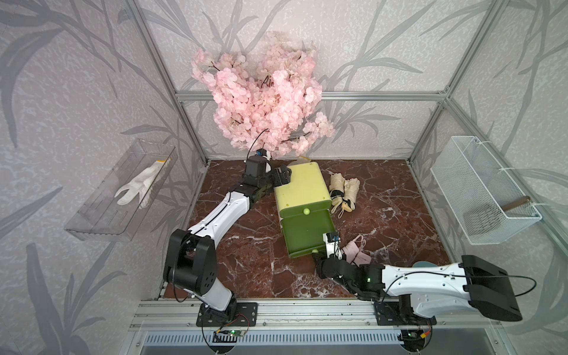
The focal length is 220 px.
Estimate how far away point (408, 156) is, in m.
1.256
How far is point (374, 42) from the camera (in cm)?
82.3
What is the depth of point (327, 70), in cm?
90.1
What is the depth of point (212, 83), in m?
0.602
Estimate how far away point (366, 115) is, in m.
1.074
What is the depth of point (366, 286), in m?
0.571
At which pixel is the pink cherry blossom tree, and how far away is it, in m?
(272, 105), 0.713 m
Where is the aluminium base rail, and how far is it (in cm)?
(269, 315), 76.5 cm
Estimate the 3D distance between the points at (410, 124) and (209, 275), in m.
1.109
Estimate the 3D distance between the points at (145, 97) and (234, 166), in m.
0.509
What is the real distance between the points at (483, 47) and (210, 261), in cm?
112.7
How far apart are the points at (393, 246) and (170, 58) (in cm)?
118.0
